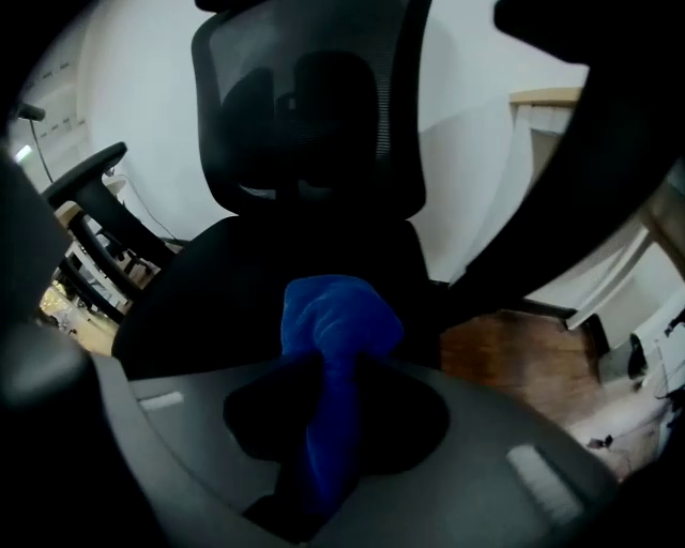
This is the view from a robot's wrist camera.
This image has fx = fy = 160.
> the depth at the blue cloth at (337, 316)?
10.7 centimetres.
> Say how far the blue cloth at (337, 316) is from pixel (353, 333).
1.6 centimetres.
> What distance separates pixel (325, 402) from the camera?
8.7 centimetres.
